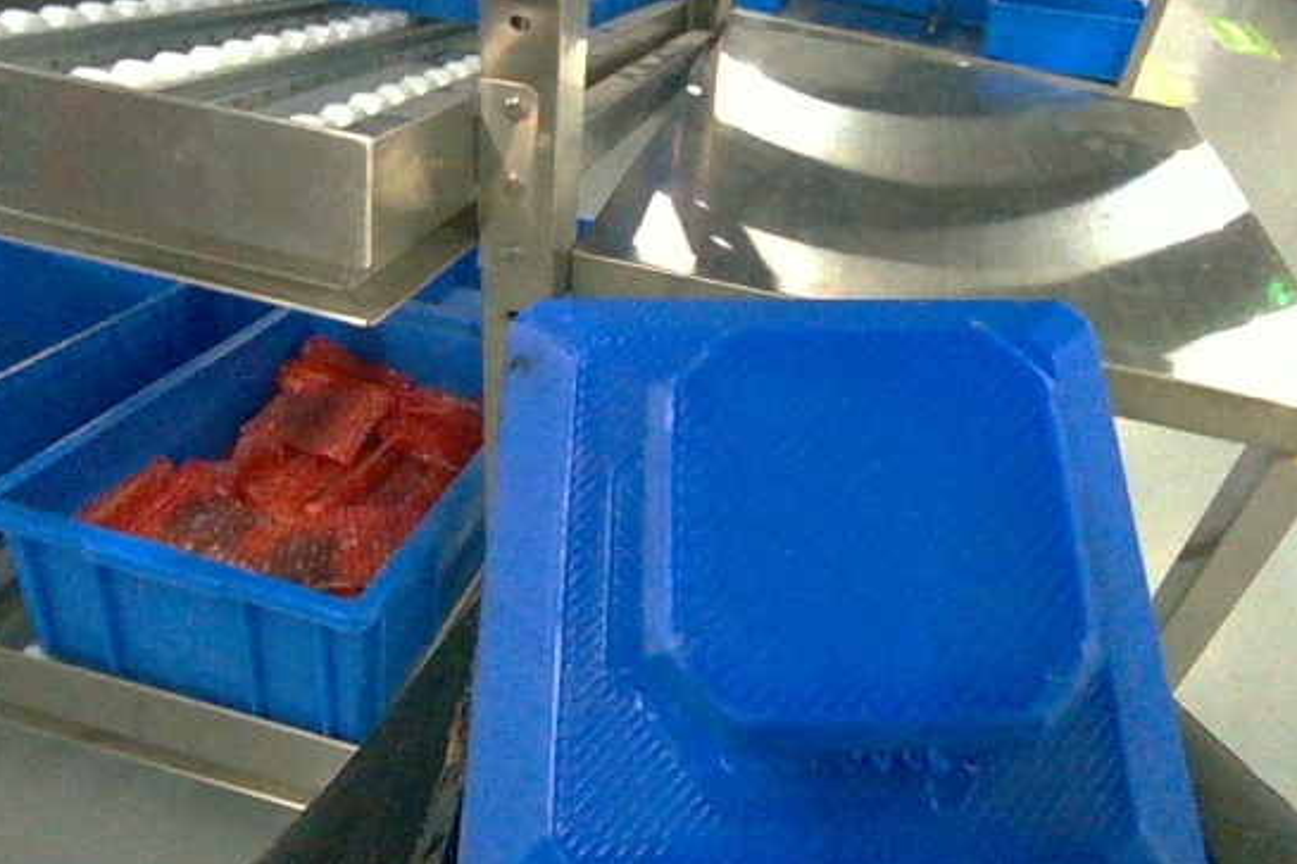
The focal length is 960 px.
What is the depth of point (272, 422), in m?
1.057
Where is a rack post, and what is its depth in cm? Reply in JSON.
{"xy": [534, 29], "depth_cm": 54.0}
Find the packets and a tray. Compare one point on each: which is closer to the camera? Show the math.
Packets: at (301, 481), depth ~ 97.4 cm
Tray: at (826, 598), depth ~ 6.1 cm
Comparison: 6.1 < 97.4
Closer to the camera: tray
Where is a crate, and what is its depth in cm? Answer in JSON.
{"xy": [193, 612], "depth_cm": 75.9}
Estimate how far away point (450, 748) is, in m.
0.066
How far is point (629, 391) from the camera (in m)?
0.066
